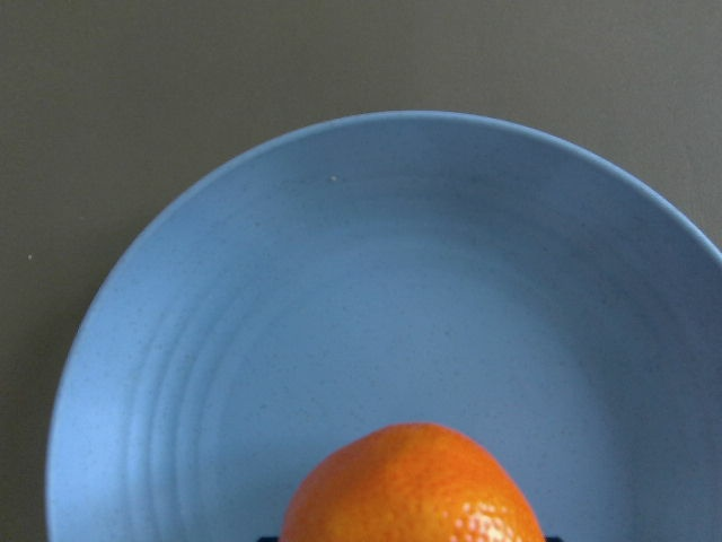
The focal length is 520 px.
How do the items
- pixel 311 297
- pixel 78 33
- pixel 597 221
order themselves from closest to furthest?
pixel 597 221
pixel 311 297
pixel 78 33

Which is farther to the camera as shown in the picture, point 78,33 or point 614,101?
point 78,33

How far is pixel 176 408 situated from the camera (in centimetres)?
18.4

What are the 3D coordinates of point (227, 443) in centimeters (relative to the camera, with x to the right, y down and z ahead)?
(-4.8, 6.1, 18.4)

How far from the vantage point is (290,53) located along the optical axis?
0.195 m

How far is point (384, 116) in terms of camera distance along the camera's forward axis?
6.20 inches

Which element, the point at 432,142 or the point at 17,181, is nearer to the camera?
the point at 432,142

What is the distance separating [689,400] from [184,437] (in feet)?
0.542

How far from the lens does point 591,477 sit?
0.551 feet

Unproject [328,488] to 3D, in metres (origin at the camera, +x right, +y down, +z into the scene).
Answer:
(-0.008, 0.050, 0.118)

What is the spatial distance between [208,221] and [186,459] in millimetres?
84

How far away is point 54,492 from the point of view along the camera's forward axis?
0.550ft

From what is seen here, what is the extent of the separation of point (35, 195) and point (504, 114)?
0.179m

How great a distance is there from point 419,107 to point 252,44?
68 millimetres

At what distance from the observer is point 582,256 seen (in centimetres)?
16.8

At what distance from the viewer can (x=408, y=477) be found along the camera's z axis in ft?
0.367

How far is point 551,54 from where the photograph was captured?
18.4cm

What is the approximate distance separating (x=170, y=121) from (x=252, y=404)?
110mm

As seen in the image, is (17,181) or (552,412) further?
(17,181)

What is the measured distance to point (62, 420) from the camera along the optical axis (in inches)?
6.70

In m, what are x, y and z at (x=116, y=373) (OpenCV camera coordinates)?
(-0.083, 0.035, 0.176)

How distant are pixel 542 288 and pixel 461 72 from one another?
0.081 meters

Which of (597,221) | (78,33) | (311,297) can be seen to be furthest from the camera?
(78,33)
